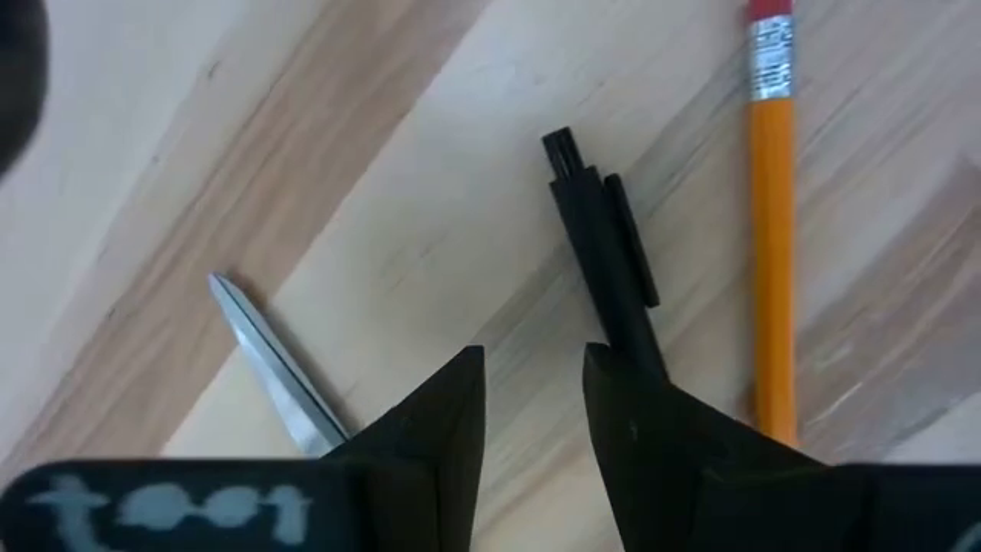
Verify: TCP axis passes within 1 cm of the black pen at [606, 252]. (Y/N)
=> N.
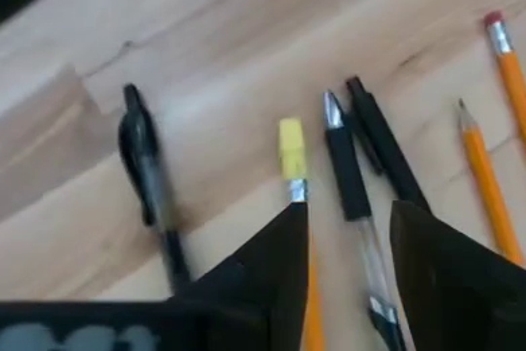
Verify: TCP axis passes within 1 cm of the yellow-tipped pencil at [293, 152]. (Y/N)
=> N.
